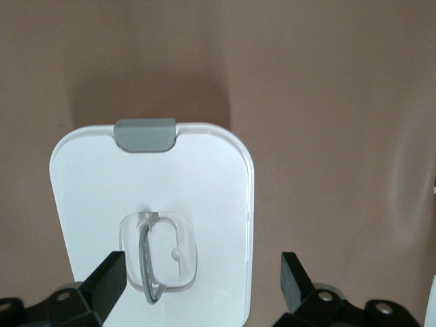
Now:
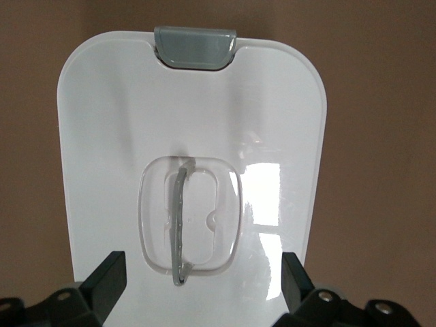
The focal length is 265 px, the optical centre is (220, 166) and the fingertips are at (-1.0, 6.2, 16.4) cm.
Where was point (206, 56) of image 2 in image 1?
[154, 143]
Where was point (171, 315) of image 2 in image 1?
[153, 321]
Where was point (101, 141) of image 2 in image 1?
[86, 204]
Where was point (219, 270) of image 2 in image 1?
[186, 287]
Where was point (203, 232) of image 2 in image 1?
[170, 262]
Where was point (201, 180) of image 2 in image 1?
[164, 227]
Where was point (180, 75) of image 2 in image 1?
[137, 157]
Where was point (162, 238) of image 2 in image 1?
[140, 266]
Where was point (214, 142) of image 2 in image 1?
[169, 200]
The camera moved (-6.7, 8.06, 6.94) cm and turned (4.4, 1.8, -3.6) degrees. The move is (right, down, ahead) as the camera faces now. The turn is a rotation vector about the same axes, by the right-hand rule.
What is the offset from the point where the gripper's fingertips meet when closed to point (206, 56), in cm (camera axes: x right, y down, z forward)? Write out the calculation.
Same point in image 1: (154, 143)
Lens distortion: small
Corrected for the turn = (154, 143) rotated by (-4.4, -1.8, 3.6) degrees = (146, 159)
Disparity in y = 159 - 56 = 103 px
Pixels from centre = 159 - 166 = -7 px
Depth = (focal length · move down - pixels from centre · move ahead) / disparity = (265 · 8.06 - (-7) · 6.94) / 103 = (2135.9 - (-48.58)) / 103 = 2184.48 / 103 = 21.2 cm
Right of the camera = (x - centre x) · depth / focal length = (206 - 220) · 21.2 / 265 = -1.1 cm
Down from the camera = (y - centre y) · depth / focal length = (56 - 166) · 21.2 / 265 = -8.8 cm
Offset = (right, down, depth) - fingertips = (-1.1, -8.8, 21.2) - (-1.0, 6.2, 16.4) = (-0.1, -15.0, 4.8) cm
If I closed now, would that point be between the fingertips? no
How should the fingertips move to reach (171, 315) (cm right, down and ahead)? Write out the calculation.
Same point in image 1: (153, 321)
Lens distortion: small
Corrected for the turn = (153, 321) rotated by (-4.4, -1.8, 3.6) degrees = (130, 346)
Disparity in x = 130 - 171 = -41 px
Pixels from centre = 130 - 220 = -90 px
Depth = (focal length · move right - pixels from centre · move ahead) / disparity = (265 · (-6.7) - (-90) · 6.94) / (-41) = (-1775.5 - (-624.6)) / (-41) = -1150.9 / (-41) = 28.1 cm
Right of the camera ≈ -5.3 cm
Down from the camera ≈ 16.0 cm
Offset = (right, down, depth) - fingertips = (-5.3, 16.0, 28.1) - (-1.0, 6.2, 16.4) = (-4.3, 9.8, 11.7) cm
If I closed now, would that point be between the fingertips? no
